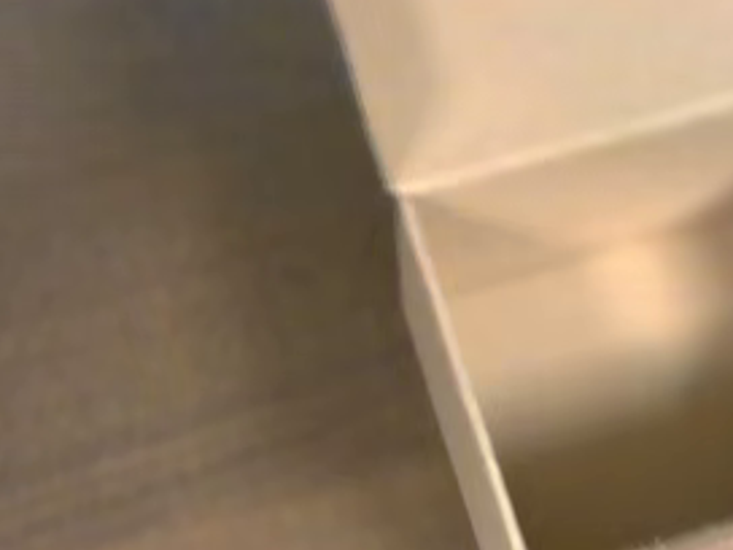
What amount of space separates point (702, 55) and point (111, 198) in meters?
0.257

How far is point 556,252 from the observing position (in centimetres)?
36.8

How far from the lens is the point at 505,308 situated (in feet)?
1.233

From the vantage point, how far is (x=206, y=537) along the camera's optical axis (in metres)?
0.349

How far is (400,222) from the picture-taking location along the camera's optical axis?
0.290 m

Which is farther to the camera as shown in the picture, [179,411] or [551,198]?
[179,411]

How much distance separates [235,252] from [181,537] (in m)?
0.124

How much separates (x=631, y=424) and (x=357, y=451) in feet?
0.377

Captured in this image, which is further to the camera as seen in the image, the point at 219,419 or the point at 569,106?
the point at 219,419

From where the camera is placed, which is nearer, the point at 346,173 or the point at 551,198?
the point at 551,198

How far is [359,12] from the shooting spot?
12.41 inches

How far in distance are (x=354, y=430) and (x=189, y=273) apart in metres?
0.101

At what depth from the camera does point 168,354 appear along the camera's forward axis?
1.245 ft

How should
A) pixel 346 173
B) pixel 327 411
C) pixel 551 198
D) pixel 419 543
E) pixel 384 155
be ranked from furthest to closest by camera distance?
pixel 346 173
pixel 327 411
pixel 419 543
pixel 551 198
pixel 384 155

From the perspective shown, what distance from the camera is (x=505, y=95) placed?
0.299 metres

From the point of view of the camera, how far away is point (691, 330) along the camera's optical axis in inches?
14.42

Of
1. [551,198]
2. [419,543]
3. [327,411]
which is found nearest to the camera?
[551,198]

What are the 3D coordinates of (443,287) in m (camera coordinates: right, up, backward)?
(0.033, -0.005, -0.367)

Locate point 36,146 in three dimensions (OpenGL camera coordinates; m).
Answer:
(-0.148, 0.057, -0.421)

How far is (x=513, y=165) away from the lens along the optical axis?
290 mm

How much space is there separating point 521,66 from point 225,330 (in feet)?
0.548

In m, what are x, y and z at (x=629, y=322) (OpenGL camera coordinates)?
(0.114, -0.020, -0.370)

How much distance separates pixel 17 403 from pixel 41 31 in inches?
7.19
